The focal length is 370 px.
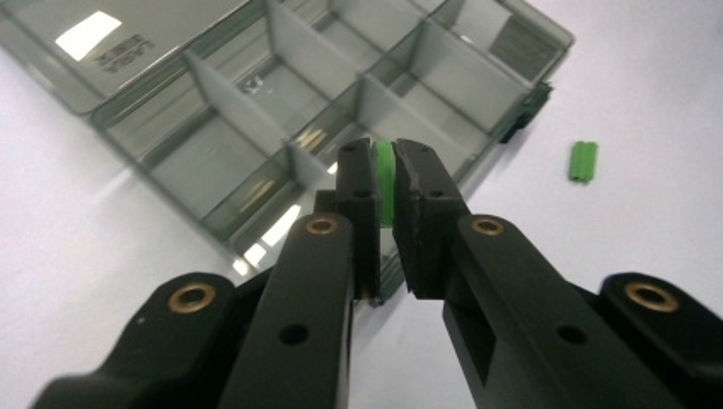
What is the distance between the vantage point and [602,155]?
8.70 inches

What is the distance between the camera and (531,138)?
219mm

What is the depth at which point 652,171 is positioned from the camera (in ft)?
0.729

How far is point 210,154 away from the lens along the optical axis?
19.1 centimetres

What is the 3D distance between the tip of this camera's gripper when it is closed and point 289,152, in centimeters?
6.7

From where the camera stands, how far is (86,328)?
0.521 ft

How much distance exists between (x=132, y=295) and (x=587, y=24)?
32.4 cm

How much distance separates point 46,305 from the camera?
0.160 m

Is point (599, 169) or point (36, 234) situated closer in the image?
point (36, 234)

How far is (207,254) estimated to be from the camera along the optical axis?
0.575 feet

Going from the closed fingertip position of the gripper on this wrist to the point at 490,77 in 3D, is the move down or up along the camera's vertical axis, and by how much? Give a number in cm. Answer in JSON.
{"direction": "up", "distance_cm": 5.9}

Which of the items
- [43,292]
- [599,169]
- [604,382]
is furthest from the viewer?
[599,169]

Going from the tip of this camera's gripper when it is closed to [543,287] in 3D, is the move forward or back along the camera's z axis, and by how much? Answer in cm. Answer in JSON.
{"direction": "back", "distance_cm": 4.8}

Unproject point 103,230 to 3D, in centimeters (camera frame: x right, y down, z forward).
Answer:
(-12.2, 1.2, 17.3)

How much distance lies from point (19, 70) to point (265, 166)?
0.157 meters

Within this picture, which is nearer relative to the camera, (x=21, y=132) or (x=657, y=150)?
(x=21, y=132)

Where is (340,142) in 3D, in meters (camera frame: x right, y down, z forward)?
(-0.012, -0.034, 0.201)

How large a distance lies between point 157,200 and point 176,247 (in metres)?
0.027

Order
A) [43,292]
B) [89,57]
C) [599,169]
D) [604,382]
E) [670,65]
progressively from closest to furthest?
[604,382], [43,292], [89,57], [599,169], [670,65]

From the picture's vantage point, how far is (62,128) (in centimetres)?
18.7

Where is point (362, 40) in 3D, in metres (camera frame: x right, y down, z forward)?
(0.000, -0.101, 0.225)

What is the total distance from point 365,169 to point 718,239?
239 millimetres

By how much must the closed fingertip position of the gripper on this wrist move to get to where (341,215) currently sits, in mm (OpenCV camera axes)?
(-9, 7, -27)

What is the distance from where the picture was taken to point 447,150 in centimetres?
16.6

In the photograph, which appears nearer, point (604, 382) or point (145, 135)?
point (604, 382)

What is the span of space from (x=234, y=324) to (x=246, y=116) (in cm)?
12.8
